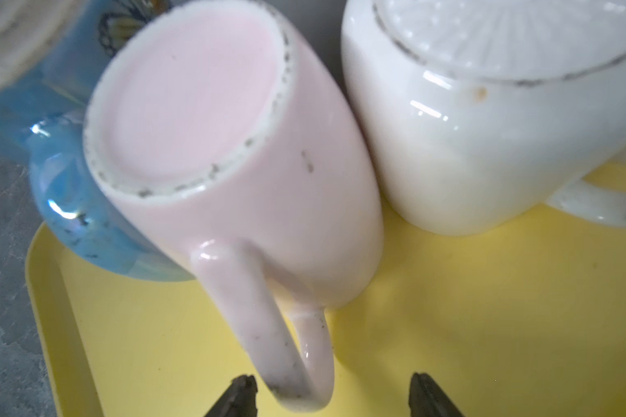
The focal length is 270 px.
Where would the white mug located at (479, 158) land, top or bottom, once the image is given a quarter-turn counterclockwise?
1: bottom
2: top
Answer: 2
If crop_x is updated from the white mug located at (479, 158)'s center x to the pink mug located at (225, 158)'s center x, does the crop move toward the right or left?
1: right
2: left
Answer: 2
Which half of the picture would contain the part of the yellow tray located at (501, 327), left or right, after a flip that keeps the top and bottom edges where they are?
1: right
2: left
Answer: 2
